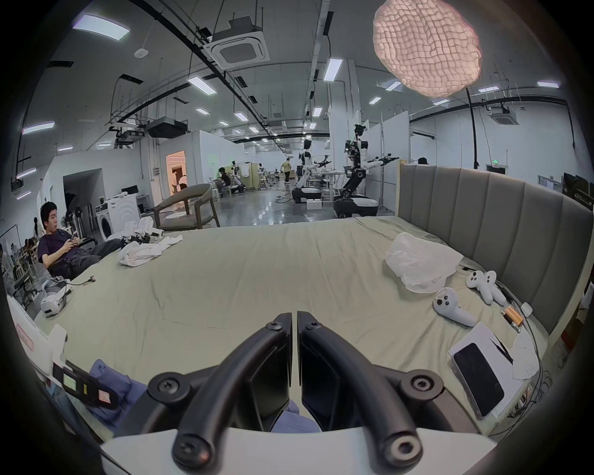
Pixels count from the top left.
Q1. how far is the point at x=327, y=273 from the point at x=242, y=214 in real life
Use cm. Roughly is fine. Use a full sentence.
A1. Measured point to point, the point at x=242, y=214 and the point at x=327, y=273 are 358 centimetres apart.

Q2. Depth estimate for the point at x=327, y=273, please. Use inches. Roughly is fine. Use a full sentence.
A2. Along the camera's viewing axis, the point at x=327, y=273 is 21 inches out.

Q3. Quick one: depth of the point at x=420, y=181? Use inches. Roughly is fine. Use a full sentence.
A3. The depth of the point at x=420, y=181 is 30 inches.

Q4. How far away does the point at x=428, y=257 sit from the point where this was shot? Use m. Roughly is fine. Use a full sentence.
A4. Along the camera's viewing axis, the point at x=428, y=257 is 0.44 metres out.

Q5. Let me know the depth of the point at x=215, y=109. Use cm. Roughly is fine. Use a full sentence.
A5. The point at x=215, y=109 lies at roughly 572 centimetres from the camera.

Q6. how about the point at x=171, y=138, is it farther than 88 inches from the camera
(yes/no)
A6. yes

